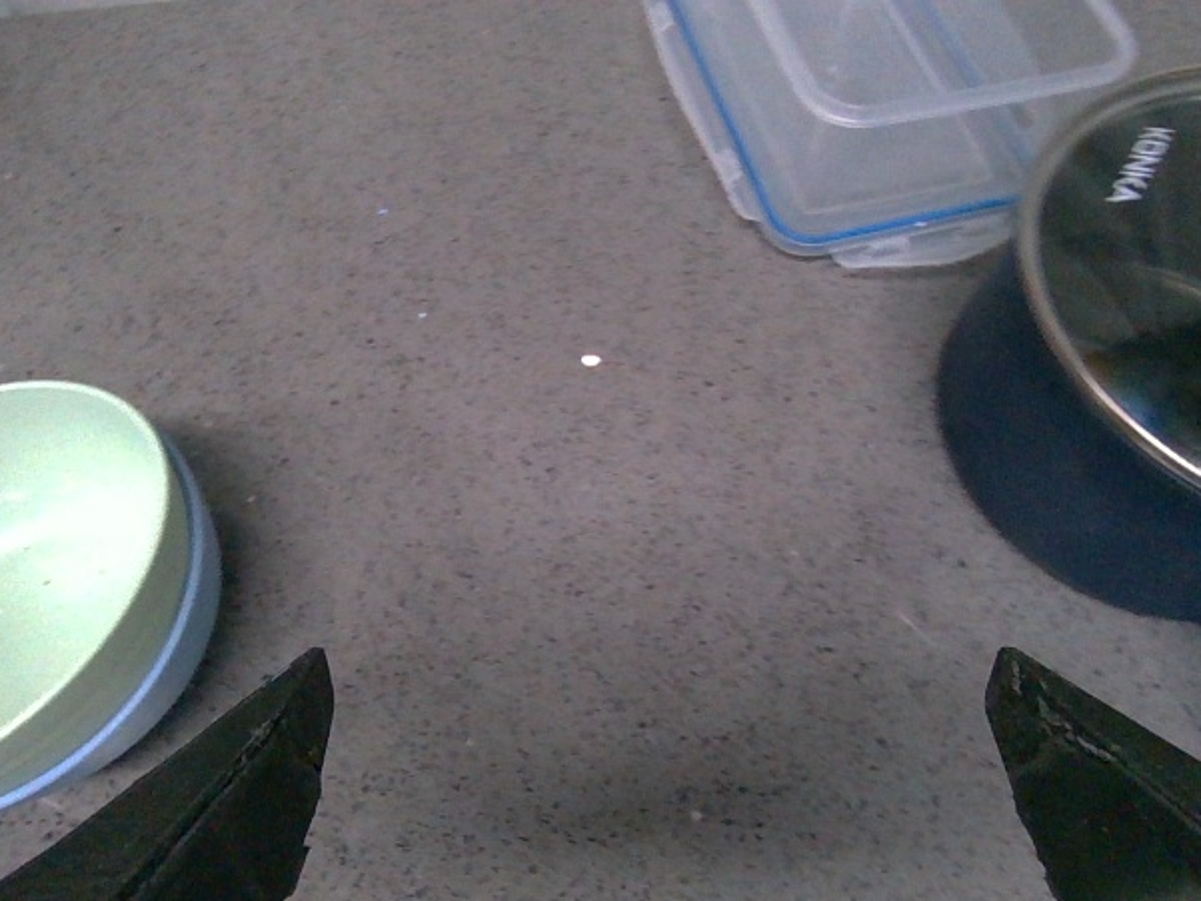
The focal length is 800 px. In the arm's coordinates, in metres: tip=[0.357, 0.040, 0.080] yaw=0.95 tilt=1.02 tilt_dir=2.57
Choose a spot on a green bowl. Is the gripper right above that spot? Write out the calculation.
Green bowl: at (60, 498)
Where the gripper would land: (640, 817)
Error right in the image ≈ -0.197 m
Error up in the image ≈ 0.096 m
Image right, in the arm's axes = (cos(yaw), sin(yaw)) = (cos(0.95), sin(0.95)) = (0.582, 0.813)
Image up, in the arm's axes = (-sin(yaw), cos(yaw)) = (-0.813, 0.582)
Move = error right × image right + error up × image up = -0.197 × (0.582, 0.813) + 0.096 × (-0.813, 0.582) = (-0.193, -0.104) m
New position = tip + move = (0.357, 0.040) + (-0.193, -0.104) = (0.164, -0.064) m
Length of the move = √((-0.193)² + (-0.104)²) = 0.219 m
Lined up (within 0.02 m)? 0.219 ≥ 0.02, so no
